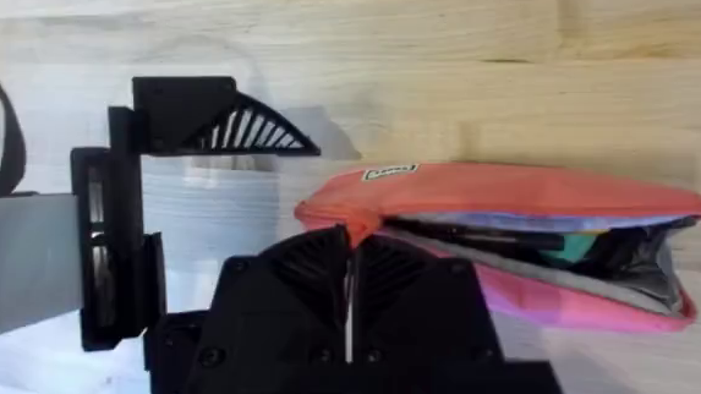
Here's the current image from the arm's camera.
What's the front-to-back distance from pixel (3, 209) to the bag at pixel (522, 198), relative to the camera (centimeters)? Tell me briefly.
The bag at pixel (522, 198) sits 5.9 centimeters further back.
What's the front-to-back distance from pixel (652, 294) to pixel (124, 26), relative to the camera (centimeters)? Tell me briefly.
Pixel (124, 26) sits 17.7 centimeters further back.
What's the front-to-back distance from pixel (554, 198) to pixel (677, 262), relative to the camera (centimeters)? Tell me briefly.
Pixel (677, 262) sits 5.8 centimeters further back.
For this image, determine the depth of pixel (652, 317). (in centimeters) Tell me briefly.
Pixel (652, 317) sits about 22.6 centimeters away.
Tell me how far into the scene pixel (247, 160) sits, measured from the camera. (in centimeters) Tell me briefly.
It's roughly 37.5 centimeters from the lens.
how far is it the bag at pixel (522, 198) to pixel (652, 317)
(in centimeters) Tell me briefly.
Roughly 8.6 centimeters.
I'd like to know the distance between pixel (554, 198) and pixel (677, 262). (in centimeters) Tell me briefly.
12.8 centimeters or so.
